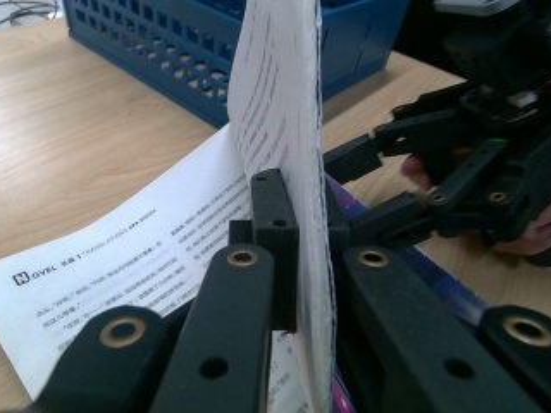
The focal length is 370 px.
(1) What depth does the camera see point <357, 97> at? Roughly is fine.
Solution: Approximately 0.38 m.
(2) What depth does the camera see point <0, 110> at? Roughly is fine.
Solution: Approximately 0.28 m.
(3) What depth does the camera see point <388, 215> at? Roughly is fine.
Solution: Approximately 0.16 m.
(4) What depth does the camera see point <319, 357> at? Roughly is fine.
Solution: Approximately 0.08 m.
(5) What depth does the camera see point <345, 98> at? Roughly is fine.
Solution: Approximately 0.38 m.
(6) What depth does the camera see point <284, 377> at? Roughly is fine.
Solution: Approximately 0.17 m.
